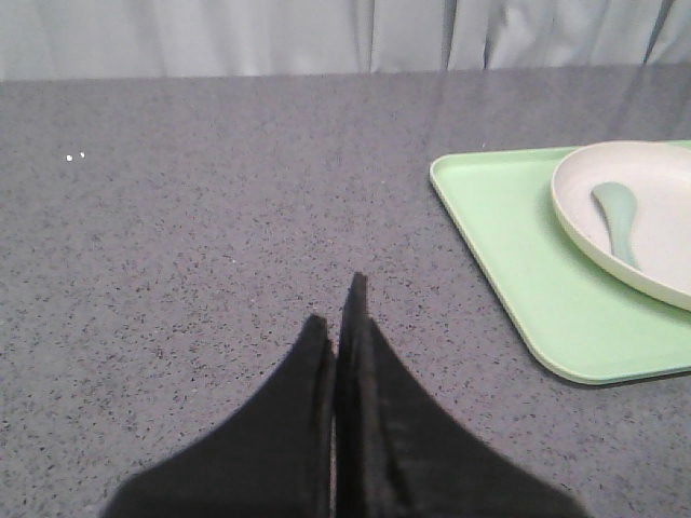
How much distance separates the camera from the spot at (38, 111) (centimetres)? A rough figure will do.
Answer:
It's about 57 centimetres away.
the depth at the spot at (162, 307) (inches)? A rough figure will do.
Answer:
Somewhere near 14 inches.
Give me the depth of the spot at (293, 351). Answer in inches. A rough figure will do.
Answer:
Looks like 4 inches.
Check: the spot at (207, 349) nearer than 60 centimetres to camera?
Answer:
yep
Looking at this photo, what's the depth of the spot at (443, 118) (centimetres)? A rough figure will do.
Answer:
About 62 centimetres from the camera.
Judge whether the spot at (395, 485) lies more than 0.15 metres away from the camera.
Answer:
nope
